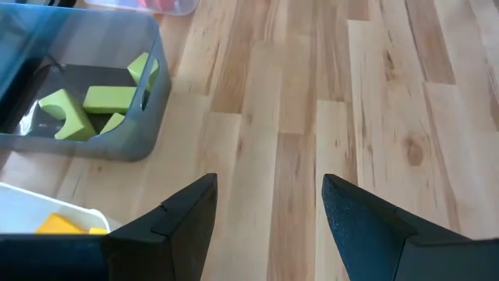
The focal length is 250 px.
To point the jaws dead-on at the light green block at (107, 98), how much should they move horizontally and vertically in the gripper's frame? left by 17 cm / up by 0 cm
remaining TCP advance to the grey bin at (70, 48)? approximately 24 cm
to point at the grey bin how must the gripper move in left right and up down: left by 24 cm / up by 6 cm
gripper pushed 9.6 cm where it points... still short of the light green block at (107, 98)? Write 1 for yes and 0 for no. 1
